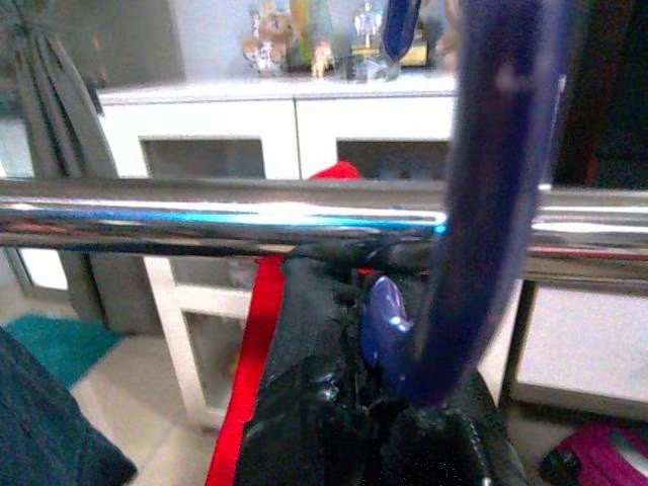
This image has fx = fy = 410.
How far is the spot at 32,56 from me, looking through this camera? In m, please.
1.045 m

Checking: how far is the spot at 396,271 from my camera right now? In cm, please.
9.5 cm

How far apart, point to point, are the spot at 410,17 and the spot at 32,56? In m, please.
1.264 m

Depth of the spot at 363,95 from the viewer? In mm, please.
569 mm

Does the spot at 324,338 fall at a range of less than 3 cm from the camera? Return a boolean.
False

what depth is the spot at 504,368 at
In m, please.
0.773 m

